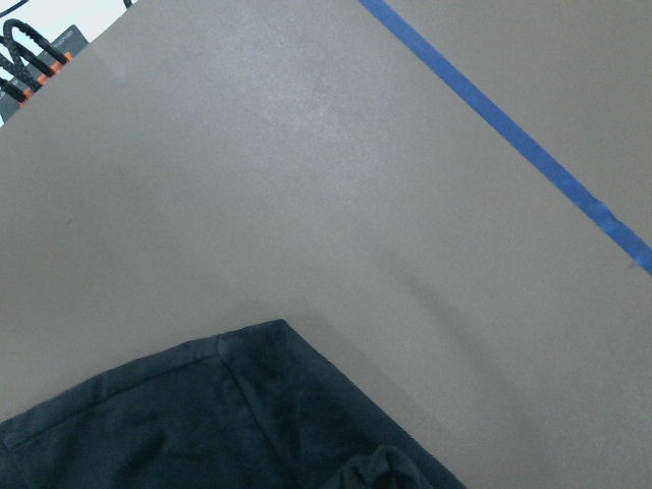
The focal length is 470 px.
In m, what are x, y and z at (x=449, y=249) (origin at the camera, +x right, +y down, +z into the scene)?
(0.064, 0.003, 0.245)

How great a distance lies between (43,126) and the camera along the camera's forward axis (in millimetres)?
285

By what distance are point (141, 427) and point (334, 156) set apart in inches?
6.99

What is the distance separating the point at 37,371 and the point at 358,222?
0.20 meters

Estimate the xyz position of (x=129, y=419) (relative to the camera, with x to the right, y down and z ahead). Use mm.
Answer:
(-104, 93, 248)

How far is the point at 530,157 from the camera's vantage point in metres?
0.25

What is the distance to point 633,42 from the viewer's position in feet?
0.82

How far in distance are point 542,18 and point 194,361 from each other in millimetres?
265

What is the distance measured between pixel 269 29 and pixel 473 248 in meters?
0.17

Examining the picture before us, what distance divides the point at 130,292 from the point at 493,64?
23.6 cm

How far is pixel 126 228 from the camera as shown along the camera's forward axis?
0.27m

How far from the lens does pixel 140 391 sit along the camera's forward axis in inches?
9.85

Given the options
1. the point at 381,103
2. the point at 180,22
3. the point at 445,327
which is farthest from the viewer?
the point at 180,22

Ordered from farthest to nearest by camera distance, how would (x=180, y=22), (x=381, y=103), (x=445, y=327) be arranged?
(x=180, y=22), (x=381, y=103), (x=445, y=327)

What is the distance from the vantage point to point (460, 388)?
0.23 m

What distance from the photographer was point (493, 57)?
258 millimetres

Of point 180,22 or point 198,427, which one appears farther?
point 180,22

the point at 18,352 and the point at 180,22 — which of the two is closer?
the point at 18,352

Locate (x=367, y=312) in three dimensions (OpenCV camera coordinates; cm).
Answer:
(2.1, 3.6, 24.5)

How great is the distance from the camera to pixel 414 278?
0.24m

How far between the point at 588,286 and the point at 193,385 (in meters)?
0.21

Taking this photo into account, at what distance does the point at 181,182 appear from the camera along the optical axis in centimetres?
26.9
